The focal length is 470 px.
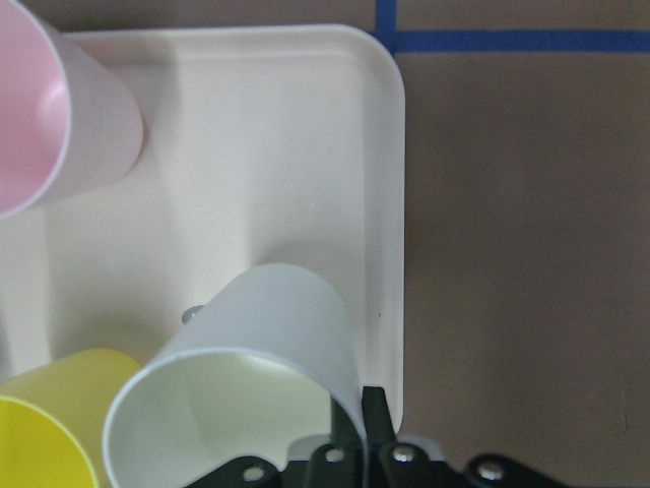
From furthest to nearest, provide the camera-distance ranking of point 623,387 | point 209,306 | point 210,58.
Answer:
point 623,387
point 210,58
point 209,306

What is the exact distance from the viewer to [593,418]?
259mm

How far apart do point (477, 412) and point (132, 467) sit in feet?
0.60

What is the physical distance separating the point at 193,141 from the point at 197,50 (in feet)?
0.14

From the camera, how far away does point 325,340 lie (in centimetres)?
15.0

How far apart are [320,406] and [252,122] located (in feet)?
0.46

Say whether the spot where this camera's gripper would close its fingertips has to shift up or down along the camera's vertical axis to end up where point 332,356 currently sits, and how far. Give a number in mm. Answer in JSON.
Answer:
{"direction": "up", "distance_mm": 24}

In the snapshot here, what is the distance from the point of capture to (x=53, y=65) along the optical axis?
8.55 inches

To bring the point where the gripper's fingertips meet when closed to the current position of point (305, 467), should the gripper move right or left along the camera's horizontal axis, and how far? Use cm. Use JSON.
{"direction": "left", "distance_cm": 1.8}

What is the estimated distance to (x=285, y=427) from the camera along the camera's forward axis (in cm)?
18.9

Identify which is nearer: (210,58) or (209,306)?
(209,306)

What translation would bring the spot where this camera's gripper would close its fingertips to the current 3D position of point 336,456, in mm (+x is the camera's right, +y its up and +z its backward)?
(-10, 7, 48)

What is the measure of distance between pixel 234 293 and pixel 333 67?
4.99 inches

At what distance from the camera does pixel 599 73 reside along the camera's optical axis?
0.23 meters

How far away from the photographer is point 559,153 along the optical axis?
236 millimetres

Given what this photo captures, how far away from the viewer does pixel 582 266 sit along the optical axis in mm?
245

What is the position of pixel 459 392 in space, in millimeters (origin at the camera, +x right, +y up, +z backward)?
(73, -81, -259)

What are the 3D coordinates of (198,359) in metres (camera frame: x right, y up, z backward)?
(-0.051, -0.045, -0.187)

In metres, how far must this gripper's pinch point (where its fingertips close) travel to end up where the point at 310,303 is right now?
0.04

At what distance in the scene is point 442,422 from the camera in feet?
0.86

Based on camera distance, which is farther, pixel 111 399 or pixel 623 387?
pixel 623 387

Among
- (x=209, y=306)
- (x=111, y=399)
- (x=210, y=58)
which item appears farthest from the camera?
(x=210, y=58)

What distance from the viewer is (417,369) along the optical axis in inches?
10.15

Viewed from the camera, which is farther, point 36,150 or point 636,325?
point 636,325

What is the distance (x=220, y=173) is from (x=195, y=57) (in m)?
0.06

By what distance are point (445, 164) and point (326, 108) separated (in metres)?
0.07

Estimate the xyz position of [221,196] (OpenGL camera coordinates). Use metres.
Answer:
(-0.055, 0.026, -0.244)
